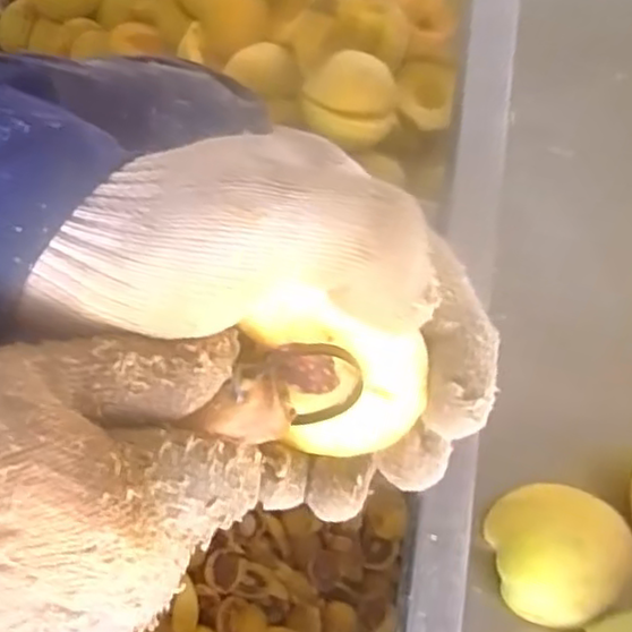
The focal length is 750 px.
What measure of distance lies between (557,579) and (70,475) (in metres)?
0.245

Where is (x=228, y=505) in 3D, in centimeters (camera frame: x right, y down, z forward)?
(-2.6, 5.5, 21.4)

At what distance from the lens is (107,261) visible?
0.660 ft

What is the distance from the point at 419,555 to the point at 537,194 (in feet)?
0.697

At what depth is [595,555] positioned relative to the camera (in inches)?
13.88

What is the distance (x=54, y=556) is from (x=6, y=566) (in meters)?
0.013

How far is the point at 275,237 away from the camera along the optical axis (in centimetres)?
18.8

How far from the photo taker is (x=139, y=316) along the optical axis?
0.205 m

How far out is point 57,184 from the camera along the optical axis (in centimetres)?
20.7

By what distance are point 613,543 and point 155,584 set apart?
234mm

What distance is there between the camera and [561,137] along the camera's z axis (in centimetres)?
45.7

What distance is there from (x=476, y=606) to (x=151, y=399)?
23.1cm

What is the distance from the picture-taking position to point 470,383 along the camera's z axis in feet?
0.739

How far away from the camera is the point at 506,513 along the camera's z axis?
1.220ft

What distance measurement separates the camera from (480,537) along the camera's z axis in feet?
1.241

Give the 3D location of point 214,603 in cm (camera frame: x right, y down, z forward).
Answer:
(-7.3, 20.3, 51.8)

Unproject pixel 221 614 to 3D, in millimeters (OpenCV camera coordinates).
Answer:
(-68, 210, 516)
